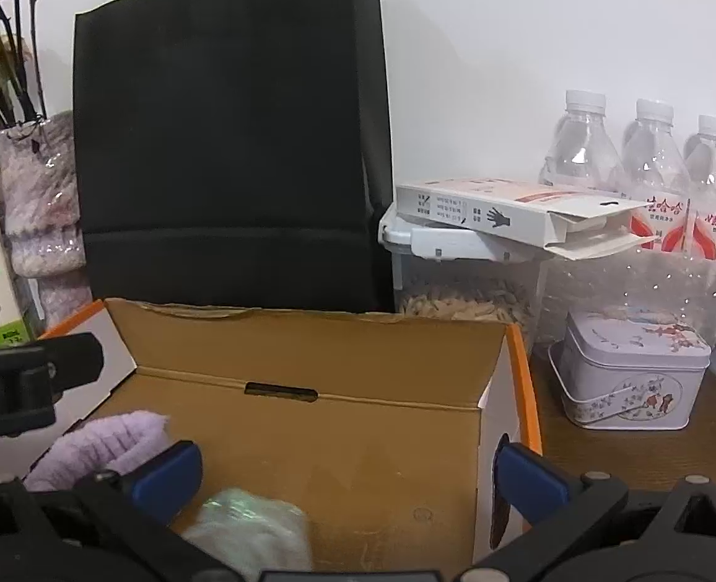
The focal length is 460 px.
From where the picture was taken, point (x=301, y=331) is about 31.4 cm away.
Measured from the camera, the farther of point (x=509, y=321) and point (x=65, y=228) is point (x=65, y=228).
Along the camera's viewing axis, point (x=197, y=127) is 29.4 cm out.
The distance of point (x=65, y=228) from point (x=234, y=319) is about 19.2 cm.
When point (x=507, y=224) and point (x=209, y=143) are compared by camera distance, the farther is point (x=209, y=143).
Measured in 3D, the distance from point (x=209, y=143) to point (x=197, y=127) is 1.5 cm.
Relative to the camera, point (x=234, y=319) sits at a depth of 32.3 cm.
